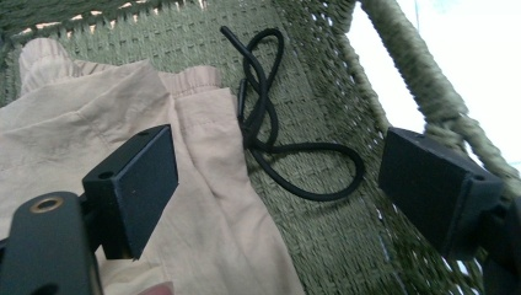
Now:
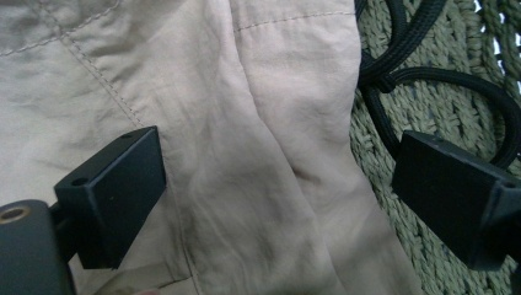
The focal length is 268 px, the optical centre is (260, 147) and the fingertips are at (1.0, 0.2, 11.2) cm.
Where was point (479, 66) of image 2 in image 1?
[333, 134]
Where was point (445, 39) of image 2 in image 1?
[312, 122]
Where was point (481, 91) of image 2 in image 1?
[332, 149]
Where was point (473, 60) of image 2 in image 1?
[329, 131]
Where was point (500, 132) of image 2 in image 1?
[351, 170]
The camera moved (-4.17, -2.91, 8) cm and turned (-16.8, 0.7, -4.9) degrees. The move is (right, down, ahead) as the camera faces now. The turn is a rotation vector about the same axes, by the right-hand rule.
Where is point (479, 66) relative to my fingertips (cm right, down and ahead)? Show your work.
Same point in image 1: (333, 134)
Lens distortion: small
Corrected for the turn = (333, 134) rotated by (16.8, -0.7, 4.9) degrees = (338, 59)
Parallax in x = 338 - 479 = -141 px
Pixels from centre = 338 - 260 = 78 px
Depth = (focal length * move right - pixels from centre * move ahead) / parallax = (268 * (-4.17) - 78 * 8) / (-141) = (-1117.56 - 624) / (-141) = -1741.56 / (-141) = 12.4 cm
Right of the camera: about 10.3 cm
Down from the camera: about -3.8 cm
Offset = (right, down, depth) - fingertips = (10.3, -3.8, 12.4) - (1.0, 0.2, 11.2) = (9.3, -4.0, 1.2) cm
Is that point where the fingertips would close? no
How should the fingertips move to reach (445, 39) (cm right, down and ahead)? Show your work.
Same point in image 1: (312, 122)
Lens distortion: small
Corrected for the turn = (312, 122) rotated by (16.8, -0.7, 4.9) degrees = (318, 43)
Parallax in x = 318 - 445 = -127 px
Pixels from centre = 318 - 260 = 58 px
Depth = (focal length * move right - pixels from centre * move ahead) / parallax = (268 * (-4.17) - 58 * 8) / (-127) = (-1117.56 - 464) / (-127) = -1581.56 / (-127) = 12.5 cm
Right of the camera: about 8.8 cm
Down from the camera: about -5.1 cm
Offset = (right, down, depth) - fingertips = (8.8, -5.1, 12.5) - (1.0, 0.2, 11.2) = (7.8, -5.3, 1.3) cm
Is that point where the fingertips would close? no
